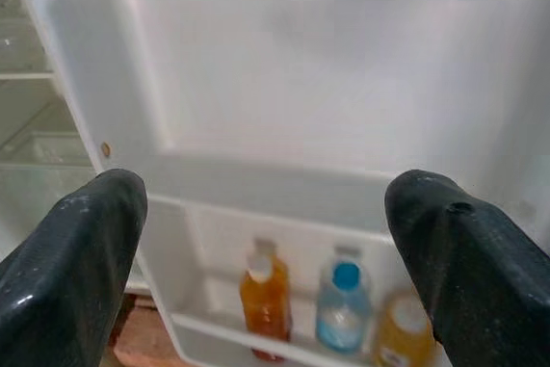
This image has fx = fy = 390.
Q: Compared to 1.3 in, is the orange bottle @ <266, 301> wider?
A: yes
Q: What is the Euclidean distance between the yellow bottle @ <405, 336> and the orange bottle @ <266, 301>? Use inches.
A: 6.4 in
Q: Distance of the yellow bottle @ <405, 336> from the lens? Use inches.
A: 16.7 in
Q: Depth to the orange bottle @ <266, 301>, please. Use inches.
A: 19.1 in
